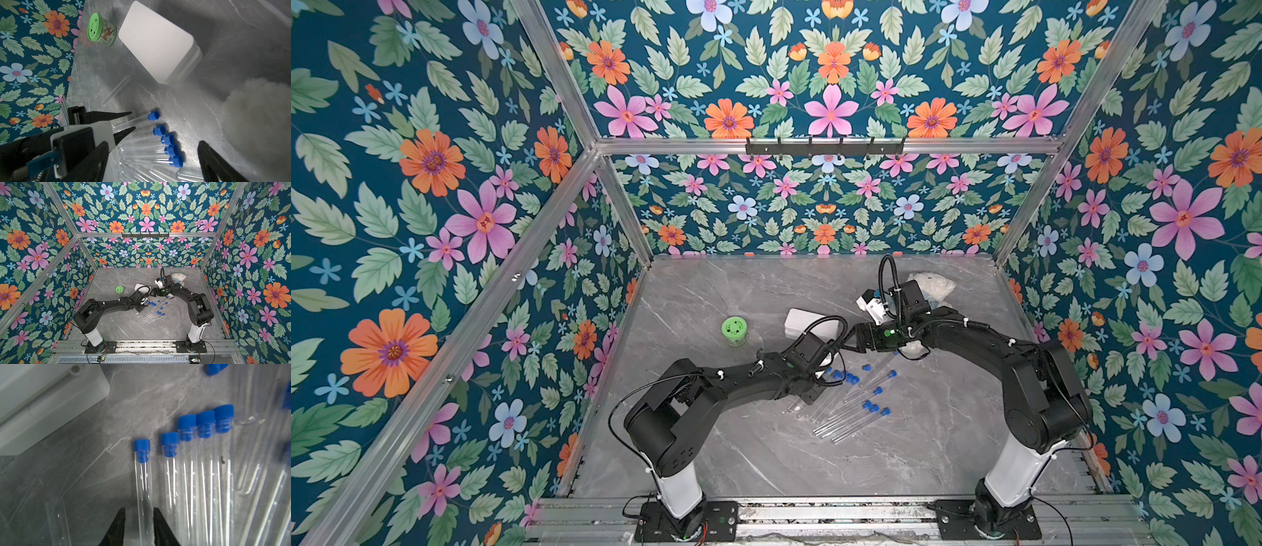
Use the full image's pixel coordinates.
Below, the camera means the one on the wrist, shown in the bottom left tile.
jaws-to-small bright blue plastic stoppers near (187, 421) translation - 0.041 m to the right; 0.073 m up; 0.030 m forward
